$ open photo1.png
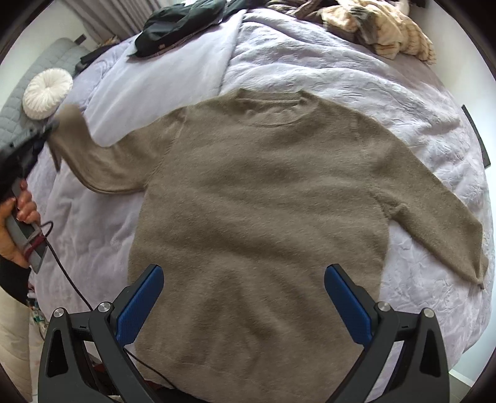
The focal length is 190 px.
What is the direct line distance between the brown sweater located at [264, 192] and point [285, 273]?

~4.6 inches.

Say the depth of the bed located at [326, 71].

~11.4 inches.

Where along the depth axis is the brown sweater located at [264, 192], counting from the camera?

~10.8 inches.

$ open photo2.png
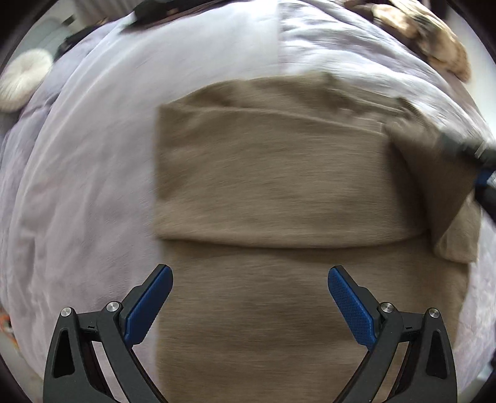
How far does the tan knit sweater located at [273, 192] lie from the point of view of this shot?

~6.4 inches.

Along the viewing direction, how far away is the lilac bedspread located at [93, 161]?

~7.0 inches.

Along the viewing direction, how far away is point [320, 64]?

~7.8 inches.

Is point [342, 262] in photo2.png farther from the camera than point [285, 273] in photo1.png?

Nope.

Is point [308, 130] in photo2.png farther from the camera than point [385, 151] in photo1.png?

Nope.

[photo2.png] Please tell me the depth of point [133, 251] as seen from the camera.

~6.4 inches.

